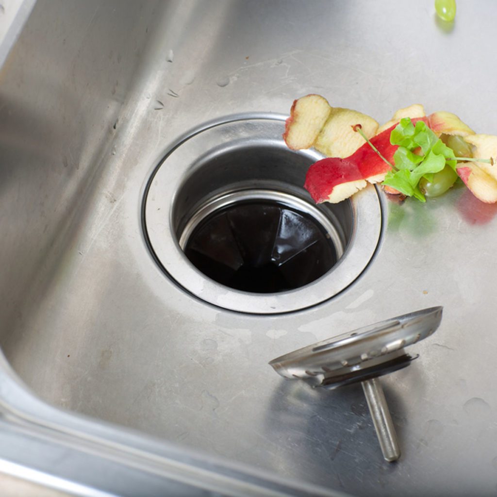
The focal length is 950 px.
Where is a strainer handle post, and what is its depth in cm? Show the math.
Pixel: (381, 418)
Edges: (370, 379), (393, 460)
Size in pixels = sqrt((393 - 370)**2 + (460 - 379)**2) = 84 px
Actual size ~ 3.5 cm
Depth = focal length * actual size / size in pixels = 950 * 3.5 / 84 = 39.6 cm
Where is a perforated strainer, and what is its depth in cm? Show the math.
Pixel: (363, 363)
Edges: (287, 378), (439, 323)
Size in pixels = sqrt((439 - 287)**2 + (378 - 323)**2) = 162 px
Actual size ~ 6.4 cm
Depth = focal length * actual size / size in pixels = 950 * 6.4 / 162 = 37.5 cm
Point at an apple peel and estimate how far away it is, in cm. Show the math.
Pixel: (350, 171)
Edges: (309, 192), (396, 146)
Size in pixels = sqrt((396 - 309)**2 + (192 - 146)**2) = 98 px
Actual size ~ 4.9 cm
Depth = focal length * actual size / size in pixels = 950 * 4.9 / 98 = 47.5 cm
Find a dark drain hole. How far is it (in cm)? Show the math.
Pixel: (261, 247)
Edges: (185, 244), (336, 251)
Size in pixels = sqrt((336 - 185)**2 + (251 - 244)**2) = 151 px
Actual size ~ 8.2 cm
Depth = focal length * actual size / size in pixels = 950 * 8.2 / 151 = 51.6 cm
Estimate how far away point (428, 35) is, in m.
0.532
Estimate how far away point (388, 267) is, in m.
0.456
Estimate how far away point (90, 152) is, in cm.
48.9
